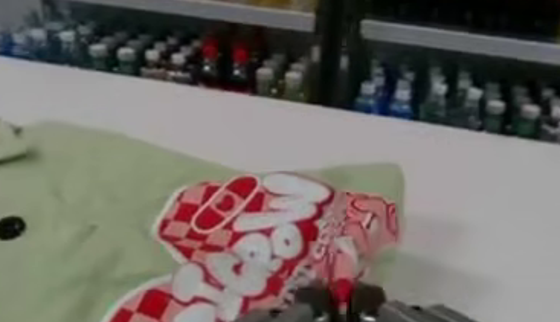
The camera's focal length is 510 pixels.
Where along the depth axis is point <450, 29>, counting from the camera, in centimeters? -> It's roughly 107.1 centimeters from the lens.
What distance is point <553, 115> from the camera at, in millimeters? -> Somewhere near 1094 millimeters.
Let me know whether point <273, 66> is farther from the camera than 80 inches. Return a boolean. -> false
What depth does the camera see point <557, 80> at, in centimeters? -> It's 126.2 centimeters away.
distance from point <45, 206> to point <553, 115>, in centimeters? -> roughly 109.6 centimeters
